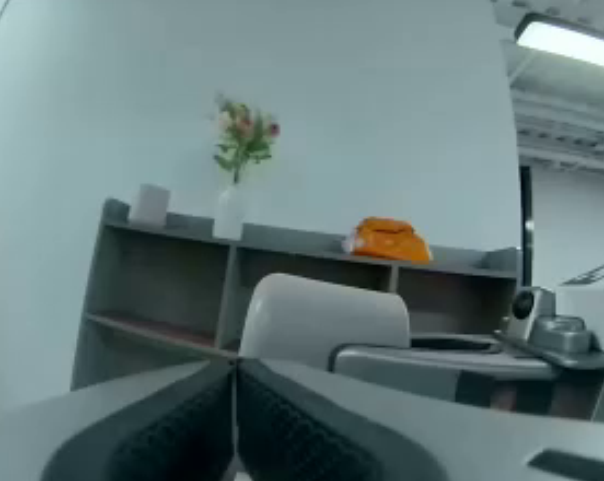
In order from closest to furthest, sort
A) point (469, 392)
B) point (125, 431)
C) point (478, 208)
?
point (125, 431) < point (469, 392) < point (478, 208)

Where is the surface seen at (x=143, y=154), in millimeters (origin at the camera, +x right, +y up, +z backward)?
(-436, 235, -820)

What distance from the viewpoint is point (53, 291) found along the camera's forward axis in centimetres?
79.0

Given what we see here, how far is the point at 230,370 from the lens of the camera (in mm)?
110

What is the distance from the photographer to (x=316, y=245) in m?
0.765

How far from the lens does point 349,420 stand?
76 millimetres

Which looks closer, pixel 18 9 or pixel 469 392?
pixel 469 392

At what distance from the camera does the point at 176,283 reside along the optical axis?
765 millimetres

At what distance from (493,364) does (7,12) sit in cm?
200.4

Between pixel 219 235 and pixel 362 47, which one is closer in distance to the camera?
pixel 219 235

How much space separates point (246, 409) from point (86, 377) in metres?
0.765

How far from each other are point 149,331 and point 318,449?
66.6 cm

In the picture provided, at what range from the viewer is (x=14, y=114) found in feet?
2.845

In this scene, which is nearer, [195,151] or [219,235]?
[219,235]

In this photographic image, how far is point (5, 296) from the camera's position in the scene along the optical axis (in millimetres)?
794

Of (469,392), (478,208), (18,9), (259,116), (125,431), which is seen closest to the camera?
(125,431)

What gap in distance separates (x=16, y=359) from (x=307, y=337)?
1.100 metres

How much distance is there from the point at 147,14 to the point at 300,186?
825 millimetres

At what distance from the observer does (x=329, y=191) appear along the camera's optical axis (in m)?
0.789

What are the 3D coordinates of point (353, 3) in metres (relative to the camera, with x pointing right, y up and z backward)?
(0.181, 0.703, -0.851)

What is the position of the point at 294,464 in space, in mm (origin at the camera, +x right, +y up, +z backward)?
(0, -61, -84)

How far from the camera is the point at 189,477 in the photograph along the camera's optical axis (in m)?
0.084

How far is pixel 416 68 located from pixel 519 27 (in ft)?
3.777
